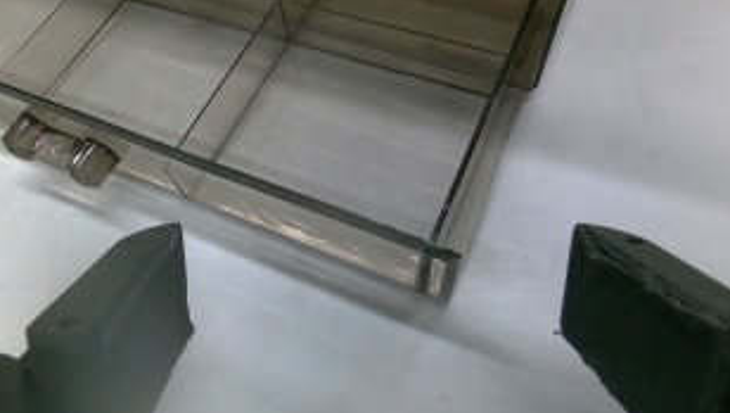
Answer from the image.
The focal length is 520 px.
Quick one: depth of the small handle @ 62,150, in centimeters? 13.5
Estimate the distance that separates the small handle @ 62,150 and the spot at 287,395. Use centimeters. 8.9
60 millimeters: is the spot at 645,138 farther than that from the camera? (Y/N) Y
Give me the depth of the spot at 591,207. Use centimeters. 14.1
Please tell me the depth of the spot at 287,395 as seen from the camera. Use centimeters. 11.9
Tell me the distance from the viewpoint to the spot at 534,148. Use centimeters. 15.1
